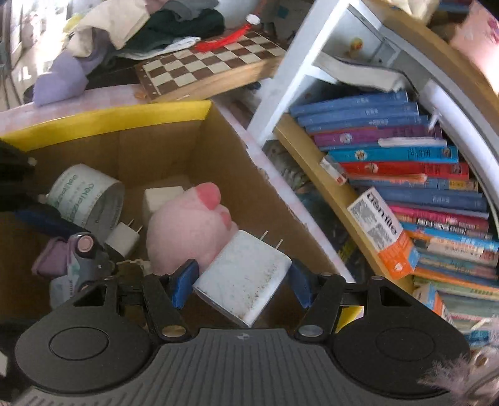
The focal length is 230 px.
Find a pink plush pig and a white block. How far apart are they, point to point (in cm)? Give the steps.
Pink plush pig: at (191, 226), depth ≈ 16.5 cm
White block: at (243, 278), depth ≈ 12.4 cm
Gap in the image plane ≈ 4.5 cm
Depth gap = 16.5 − 12.4 = 4.1 cm
Straight-line distance = √(gap in the image plane² + depth gap²) = √(4.5² + 4.1²) = 6.1 cm
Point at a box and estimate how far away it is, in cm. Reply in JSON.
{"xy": [370, 210], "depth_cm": 31.0}
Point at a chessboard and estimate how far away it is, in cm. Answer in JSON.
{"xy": [187, 73], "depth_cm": 33.5}
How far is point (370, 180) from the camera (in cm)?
34.5
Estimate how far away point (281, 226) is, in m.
0.189
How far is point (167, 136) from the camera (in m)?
0.228
